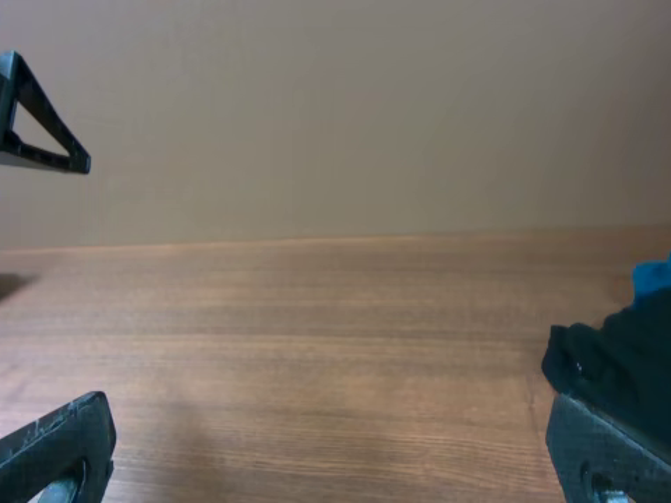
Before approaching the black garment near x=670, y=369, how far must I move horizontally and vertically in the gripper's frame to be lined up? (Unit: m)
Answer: 0.229m to the right; 0.136m down
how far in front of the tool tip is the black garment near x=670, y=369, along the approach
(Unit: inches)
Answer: Approximately 7.1in
